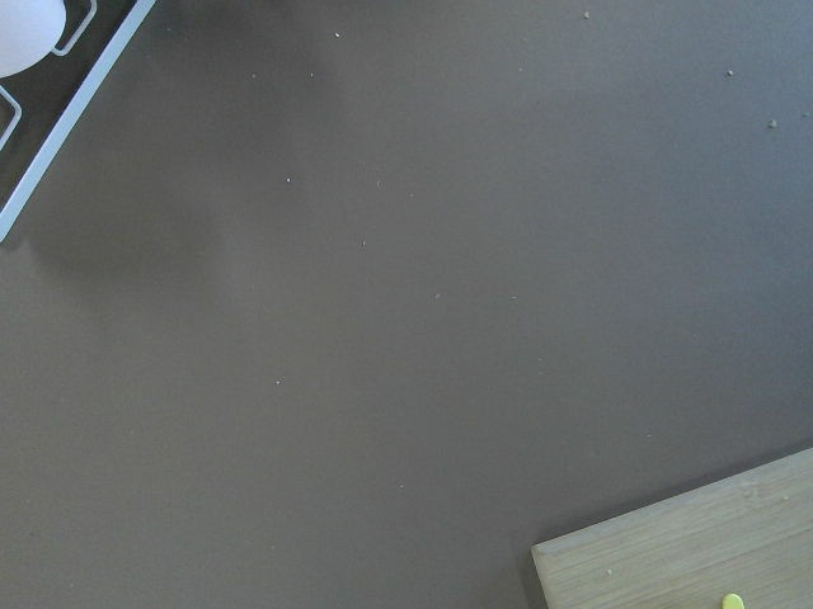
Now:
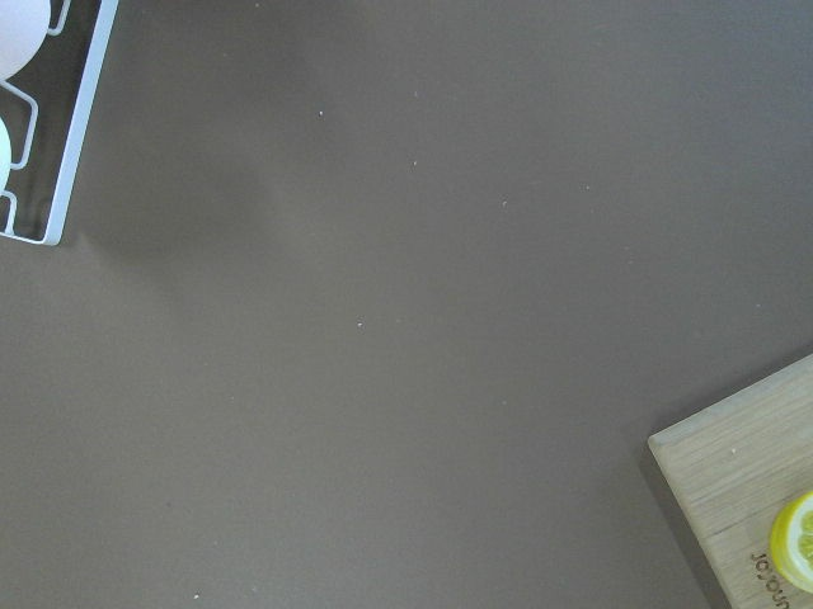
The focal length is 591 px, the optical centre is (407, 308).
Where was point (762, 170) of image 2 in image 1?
[666, 316]
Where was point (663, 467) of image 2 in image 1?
[542, 577]
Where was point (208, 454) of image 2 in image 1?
[91, 485]
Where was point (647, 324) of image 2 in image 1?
[548, 434]
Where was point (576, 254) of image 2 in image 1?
[494, 356]
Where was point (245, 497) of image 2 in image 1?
[118, 539]
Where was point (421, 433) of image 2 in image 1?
[315, 502]
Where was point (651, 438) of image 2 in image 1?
[535, 546]
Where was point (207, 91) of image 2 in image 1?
[187, 139]
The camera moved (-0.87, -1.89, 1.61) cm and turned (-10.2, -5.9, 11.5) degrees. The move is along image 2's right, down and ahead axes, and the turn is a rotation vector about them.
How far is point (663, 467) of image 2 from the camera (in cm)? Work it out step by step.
Same point in image 1: (542, 577)
Lens distortion: small
Without the rotation = (542, 577) rotated by (10.2, 5.9, -11.5) degrees = (638, 429)
Shift in y = 429 - 467 = -38 px
Pixels from centre = 429 - 308 = 121 px
Depth = (focal length * move down - pixels from centre * move ahead) / shift = (591 * (-1.89) - 121 * 1.61) / (-38) = (-1116.99 - 194.81) / (-38) = -1311.8 / (-38) = 34.5 cm
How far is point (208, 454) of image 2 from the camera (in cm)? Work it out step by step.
Same point in image 1: (91, 485)
Lens distortion: small
Without the rotation = (91, 485) rotated by (10.2, 5.9, -11.5) degrees = (204, 418)
Shift in y = 418 - 454 = -36 px
Pixels from centre = 418 - 308 = 110 px
Depth = (focal length * move down - pixels from centre * move ahead) / shift = (591 * (-1.89) - 110 * 1.61) / (-36) = (-1116.99 - 177.1) / (-36) = -1294.09 / (-36) = 35.9 cm
